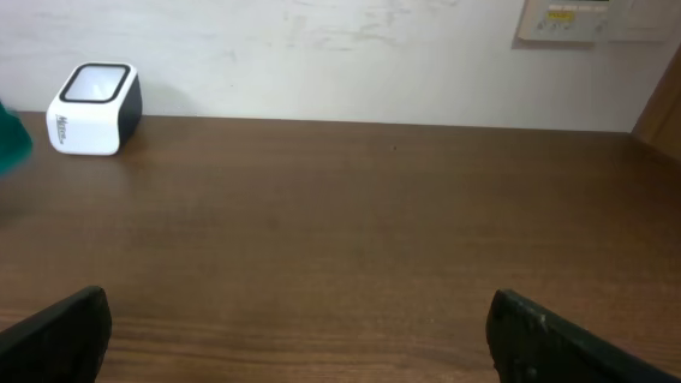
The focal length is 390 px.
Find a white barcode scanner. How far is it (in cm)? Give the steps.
Position in the image: (96, 107)
Edges: (50, 107), (141, 110)
Span in the image = sqrt((141 - 50)^2 + (110 - 107)^2) = 91 px
Real span ≈ 11.4 cm
Distance = focal length * real span / span in the image = 390 * 11.4 / 91 = 48.9 cm
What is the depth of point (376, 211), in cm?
42.1
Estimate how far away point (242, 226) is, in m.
0.391
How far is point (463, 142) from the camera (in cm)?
58.6
